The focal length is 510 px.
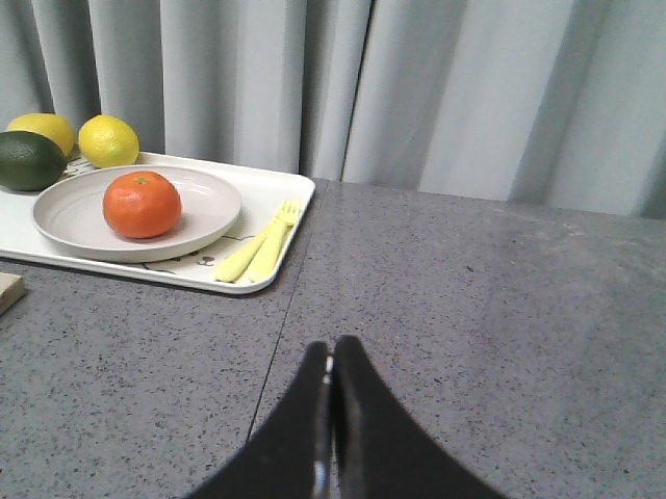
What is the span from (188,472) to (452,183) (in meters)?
0.529

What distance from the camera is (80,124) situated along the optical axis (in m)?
0.731

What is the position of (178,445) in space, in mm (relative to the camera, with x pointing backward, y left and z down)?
(-308, 90, 124)

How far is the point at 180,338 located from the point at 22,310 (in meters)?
0.130

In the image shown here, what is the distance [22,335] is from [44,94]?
0.458m

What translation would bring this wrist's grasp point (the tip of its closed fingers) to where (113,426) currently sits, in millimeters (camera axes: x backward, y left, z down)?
(-199, 135, 84)

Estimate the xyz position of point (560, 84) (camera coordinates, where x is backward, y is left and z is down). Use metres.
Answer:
(-0.629, -0.280, -0.186)

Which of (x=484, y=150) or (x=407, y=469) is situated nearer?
(x=407, y=469)

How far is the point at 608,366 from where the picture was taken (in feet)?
1.345

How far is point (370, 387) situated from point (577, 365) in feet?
1.236

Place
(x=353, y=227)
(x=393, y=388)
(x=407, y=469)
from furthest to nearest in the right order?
(x=353, y=227) > (x=393, y=388) > (x=407, y=469)

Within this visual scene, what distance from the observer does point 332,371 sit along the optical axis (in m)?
0.096

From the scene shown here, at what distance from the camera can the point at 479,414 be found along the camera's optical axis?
1.158ft

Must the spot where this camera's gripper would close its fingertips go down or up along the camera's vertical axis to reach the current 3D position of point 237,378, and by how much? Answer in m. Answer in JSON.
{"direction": "down", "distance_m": 0.067}

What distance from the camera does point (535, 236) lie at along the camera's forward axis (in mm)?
599

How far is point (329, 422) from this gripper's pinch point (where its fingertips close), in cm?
3.5

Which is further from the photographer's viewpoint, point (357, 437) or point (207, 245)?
point (207, 245)

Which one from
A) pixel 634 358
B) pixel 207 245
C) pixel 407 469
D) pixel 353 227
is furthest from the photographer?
pixel 353 227

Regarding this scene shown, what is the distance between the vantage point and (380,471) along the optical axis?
0.215 ft

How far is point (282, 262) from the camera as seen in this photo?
0.498m

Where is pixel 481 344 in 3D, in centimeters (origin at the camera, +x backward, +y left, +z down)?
(-41.8, -12.3, 8.7)

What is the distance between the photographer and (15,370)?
34.9 cm

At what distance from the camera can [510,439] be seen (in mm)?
337

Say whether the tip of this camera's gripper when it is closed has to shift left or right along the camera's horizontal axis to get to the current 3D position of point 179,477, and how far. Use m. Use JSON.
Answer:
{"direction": "left", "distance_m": 0.087}

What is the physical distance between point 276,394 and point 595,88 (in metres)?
0.546

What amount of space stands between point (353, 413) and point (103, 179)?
566 millimetres

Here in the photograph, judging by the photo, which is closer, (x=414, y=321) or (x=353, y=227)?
(x=414, y=321)
